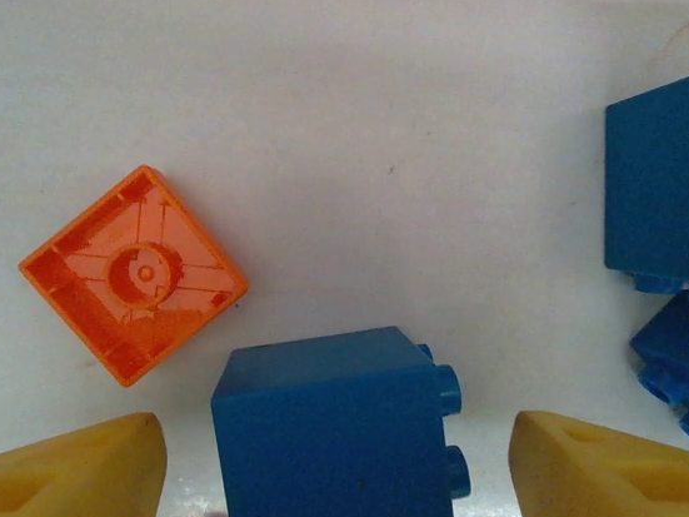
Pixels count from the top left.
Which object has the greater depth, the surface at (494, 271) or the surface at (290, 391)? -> The surface at (494, 271)
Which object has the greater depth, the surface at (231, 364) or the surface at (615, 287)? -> The surface at (615, 287)
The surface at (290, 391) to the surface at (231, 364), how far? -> ~0.9 inches
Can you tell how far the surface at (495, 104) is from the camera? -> ~4.5 inches
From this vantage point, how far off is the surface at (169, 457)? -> ~4.4 inches
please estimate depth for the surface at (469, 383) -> ~4.6 inches
